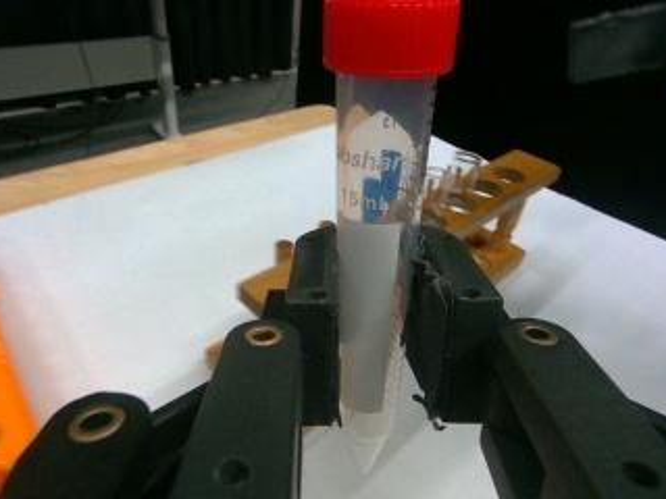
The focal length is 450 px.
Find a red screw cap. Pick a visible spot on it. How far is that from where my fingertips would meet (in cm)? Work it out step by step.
Where the fingertips would meet: pixel (369, 280), depth ≈ 11.4 cm
Red screw cap: pixel (390, 36), depth ≈ 6.0 cm
Ahead = object depth - fingertip depth = 6.0 - 11.4 = -5.4 cm
Right of the fingertips ≈ -0.2 cm
Down from the fingertips ≈ -3.6 cm
Distance = sqrt(ahead^2 + right^2 + down^2) = sqrt((-5.4)^2 + (-0.2)^2 + (-3.6)^2) = 6.5 cm
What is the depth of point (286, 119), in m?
0.59
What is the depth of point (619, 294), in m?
0.34
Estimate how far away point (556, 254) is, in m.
0.38
